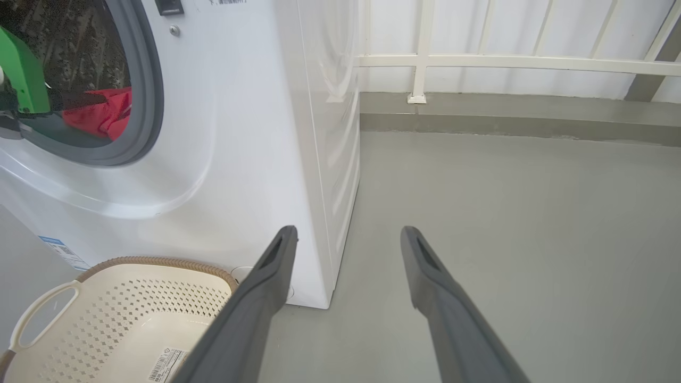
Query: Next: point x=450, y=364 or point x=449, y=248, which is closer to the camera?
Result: Point x=450, y=364
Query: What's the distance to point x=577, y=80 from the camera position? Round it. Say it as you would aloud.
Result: One hundred three centimetres
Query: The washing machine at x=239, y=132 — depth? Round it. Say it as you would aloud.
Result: Twenty-five centimetres
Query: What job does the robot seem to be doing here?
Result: It seems to be moving laundry between the washing machine and a basket.
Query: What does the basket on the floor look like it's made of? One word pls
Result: Plastic
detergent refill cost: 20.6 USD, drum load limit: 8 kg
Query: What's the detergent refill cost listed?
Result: 20.6 USD
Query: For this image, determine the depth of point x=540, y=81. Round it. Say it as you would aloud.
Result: One hundred six centimetres
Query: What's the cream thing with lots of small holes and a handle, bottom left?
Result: It's a laundry basket.
